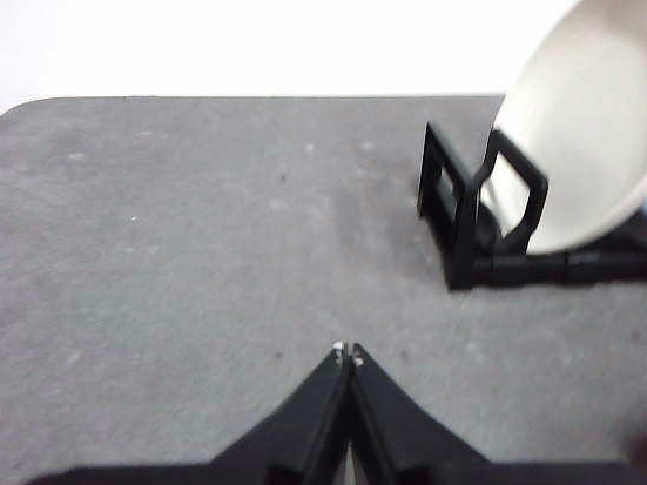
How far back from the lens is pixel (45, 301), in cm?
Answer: 35.0 cm
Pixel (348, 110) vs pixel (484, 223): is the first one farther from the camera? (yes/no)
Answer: yes
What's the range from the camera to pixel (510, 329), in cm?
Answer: 32.8 cm
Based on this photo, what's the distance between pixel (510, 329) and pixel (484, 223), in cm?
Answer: 9.6 cm
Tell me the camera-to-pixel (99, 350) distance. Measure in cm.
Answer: 31.0 cm
